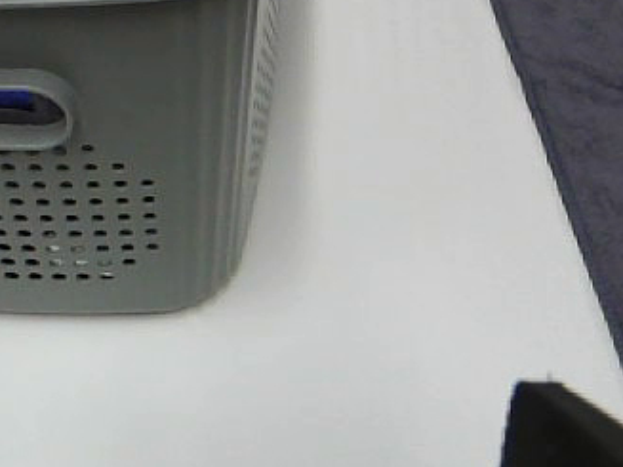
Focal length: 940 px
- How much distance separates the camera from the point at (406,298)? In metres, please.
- 0.446m
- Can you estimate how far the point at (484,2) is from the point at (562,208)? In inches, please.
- 6.6in
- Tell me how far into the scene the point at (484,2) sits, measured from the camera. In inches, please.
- 23.5in
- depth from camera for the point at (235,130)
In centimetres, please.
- 35.5cm
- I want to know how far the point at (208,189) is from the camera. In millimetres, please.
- 368mm
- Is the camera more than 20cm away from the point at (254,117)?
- Yes
